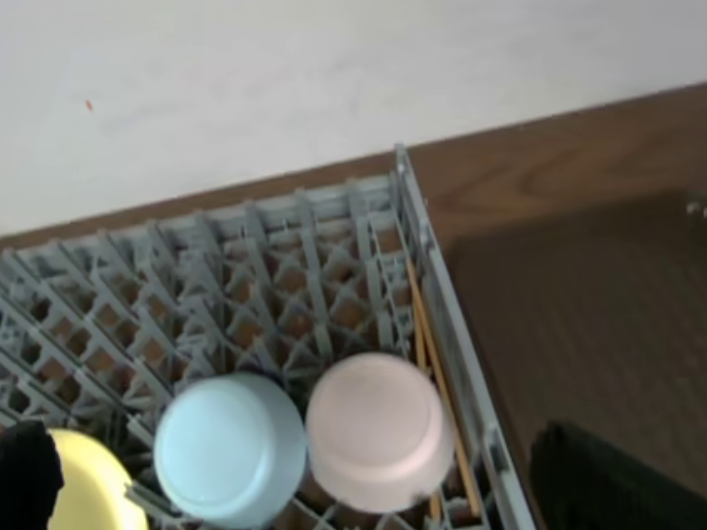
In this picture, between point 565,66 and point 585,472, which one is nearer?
point 585,472

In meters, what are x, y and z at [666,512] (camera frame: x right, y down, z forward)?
(0.036, 0.029, 0.068)

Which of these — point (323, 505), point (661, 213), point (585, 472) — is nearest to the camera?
point (585, 472)

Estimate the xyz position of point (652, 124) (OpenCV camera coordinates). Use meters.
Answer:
(0.348, -0.166, 0.679)

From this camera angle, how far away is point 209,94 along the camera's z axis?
22.90 inches

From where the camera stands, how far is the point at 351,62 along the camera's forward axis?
1.930ft

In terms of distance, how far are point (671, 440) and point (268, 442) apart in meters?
0.323

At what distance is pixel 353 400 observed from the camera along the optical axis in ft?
1.336

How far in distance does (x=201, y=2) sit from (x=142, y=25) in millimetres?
63

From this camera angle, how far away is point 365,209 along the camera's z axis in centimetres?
60.4

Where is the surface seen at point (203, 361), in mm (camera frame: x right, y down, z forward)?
(-149, 95, 521)

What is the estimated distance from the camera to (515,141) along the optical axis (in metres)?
0.686

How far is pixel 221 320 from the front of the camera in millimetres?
555

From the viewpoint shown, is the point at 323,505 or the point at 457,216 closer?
the point at 323,505

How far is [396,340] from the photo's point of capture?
20.76 inches

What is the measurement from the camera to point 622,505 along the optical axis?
0.075m

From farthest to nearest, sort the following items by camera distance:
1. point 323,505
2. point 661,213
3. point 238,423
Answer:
point 661,213, point 323,505, point 238,423

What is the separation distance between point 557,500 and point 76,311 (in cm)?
56.6

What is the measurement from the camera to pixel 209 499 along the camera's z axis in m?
0.376

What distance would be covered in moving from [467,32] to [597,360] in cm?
35.4

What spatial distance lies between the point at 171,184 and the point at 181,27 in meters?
0.208

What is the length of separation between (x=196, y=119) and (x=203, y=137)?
0.026 meters

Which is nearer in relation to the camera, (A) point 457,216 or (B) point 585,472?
(B) point 585,472
